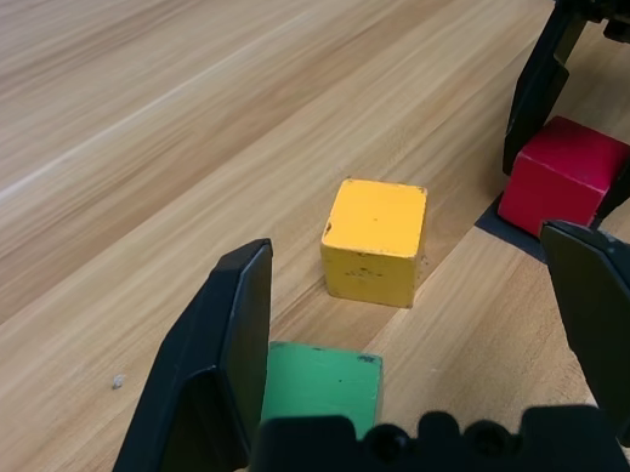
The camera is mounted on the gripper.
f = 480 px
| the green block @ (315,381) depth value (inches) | 6.1 |
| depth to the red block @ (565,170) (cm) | 21.0 |
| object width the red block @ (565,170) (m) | 0.040 |
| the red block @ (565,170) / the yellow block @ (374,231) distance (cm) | 8.9 |
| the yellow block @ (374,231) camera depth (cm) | 20.1 |
